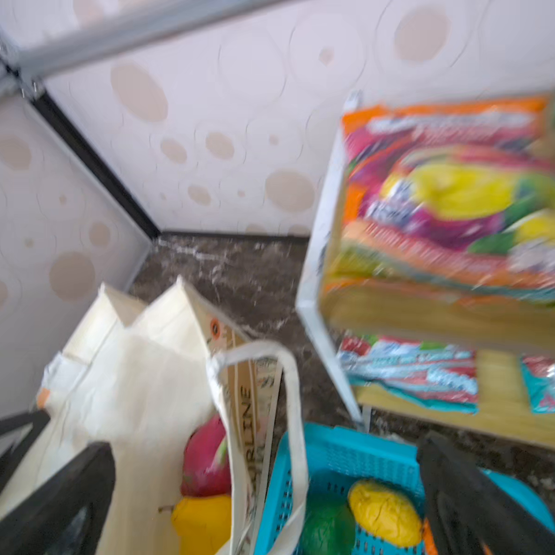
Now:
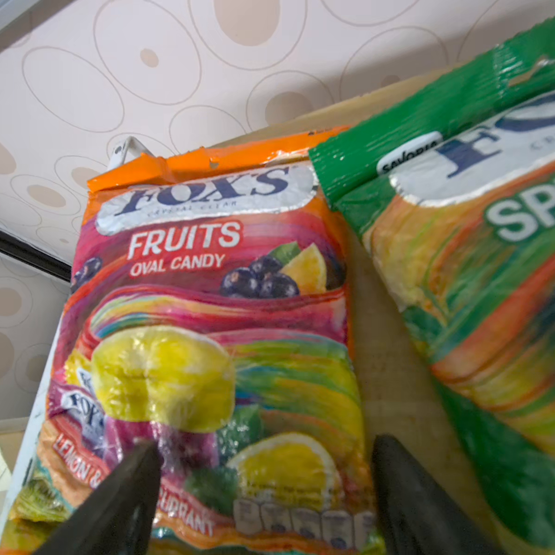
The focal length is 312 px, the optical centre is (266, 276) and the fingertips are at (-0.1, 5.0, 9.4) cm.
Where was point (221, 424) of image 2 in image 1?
[506, 207]
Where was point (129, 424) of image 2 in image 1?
[434, 212]
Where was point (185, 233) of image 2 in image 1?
[455, 130]
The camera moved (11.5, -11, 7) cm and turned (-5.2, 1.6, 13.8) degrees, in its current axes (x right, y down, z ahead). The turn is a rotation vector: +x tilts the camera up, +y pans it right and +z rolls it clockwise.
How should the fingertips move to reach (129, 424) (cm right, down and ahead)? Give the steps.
Match in image 1: (434, 212)
Lens distortion: small
With the camera's turn undone = (434, 212) rotated by (5.2, -1.6, -13.8) degrees = (404, 145)
Parallax in y = 145 − 424 = -279 px
Pixels from centre = 145 − 276 = -131 px
Depth = (focal length × move down − pixels from centre × move ahead) / parallax = (312 × (-11) − (-131) × 7) / (-279) = (-3432 − (-917)) / (-279) = -2515 / (-279) = 9.0 cm
Right of the camera ≈ -4.0 cm
Down from the camera ≈ 4.0 cm
Offset = (right, down, depth) − fingertips = (-4.0, 4.0, 9.0) − (-0.1, 5.0, 9.4) = (-3.9, -1.0, -0.4) cm
Between the fingers? maybe
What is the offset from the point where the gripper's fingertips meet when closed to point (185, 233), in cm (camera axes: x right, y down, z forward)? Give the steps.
Match in image 1: (455, 130)
Lens distortion: small
With the camera's turn undone = (455, 130) rotated by (5.2, -1.6, -13.8) degrees = (408, 54)
Parallax in x = 408 − 185 = 223 px
Pixels from centre = 408 − 266 = 142 px
Depth = (focal length × move right − pixels from centre × move ahead) / parallax = (312 × 11.5 − 142 × 7) / 223 = (3588 − 994) / 223 = 2594 / 223 = 11.6 cm
Right of the camera = (x − centre x) × depth / focal length = (185 − 266) × 11.6 / 312 = -3.0 cm
Down from the camera = (y − centre y) × depth / focal length = (233 − 276) × 11.6 / 312 = -1.6 cm
Offset = (right, down, depth) − fingertips = (-3.0, -1.6, 11.6) − (-0.1, 5.0, 9.4) = (-2.9, -6.6, 2.2) cm
Between the fingers? no
